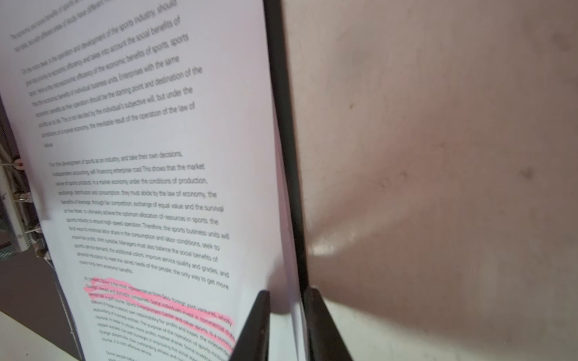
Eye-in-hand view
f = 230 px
How far is the surface at (x=262, y=105) from where the picture was taken?
A) 4 centimetres
B) 9 centimetres
C) 1 centimetre
D) 2 centimetres
Answer: B
how far away is the surface at (x=294, y=270) from the surface at (x=304, y=112)
A) 3 centimetres
B) 6 centimetres
C) 13 centimetres
D) 2 centimetres
Answer: B
Tell me the distance between the surface at (x=107, y=164) and the surface at (x=359, y=354).
A) 74 centimetres
B) 34 centimetres
C) 16 centimetres
D) 159 centimetres
Answer: C
What's the depth to the surface at (x=304, y=112)?
A) 6 centimetres
B) 8 centimetres
C) 12 centimetres
Answer: B
In this picture, how far from the camera is the surface at (x=294, y=270)?
A) 10 centimetres
B) 15 centimetres
C) 23 centimetres
Answer: A
camera to the surface at (x=107, y=164) distance pls
A) 5 centimetres
B) 13 centimetres
C) 8 centimetres
Answer: B
Does the surface at (x=434, y=12) appear closer to the camera than the surface at (x=325, y=245) in this picture?
A) Yes
B) No
Answer: A
